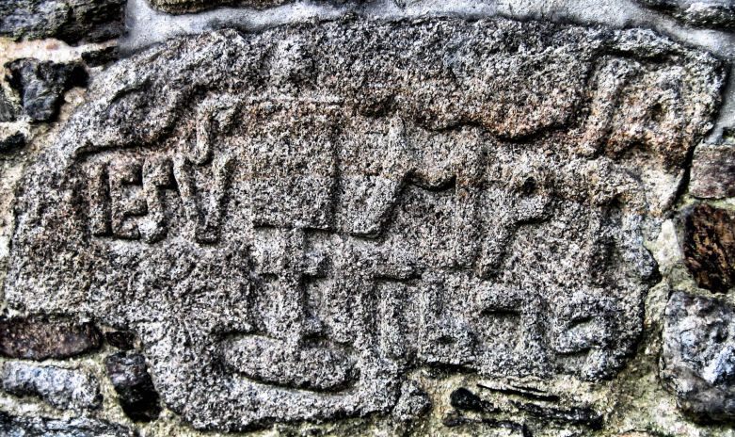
| the dark grey stone located at (710, 246) z-depth | 1.18 metres |
| the grey stone located at (44, 85) distance from viewpoint | 1.30 metres |
| range to point (162, 215) | 1.29 metres |
| viewer distance to point (89, 60) | 1.30 metres |
| measured distance point (263, 69) to the dark grey stone located at (710, 246) | 0.53 metres |
| point (390, 246) depth value | 1.26 metres |
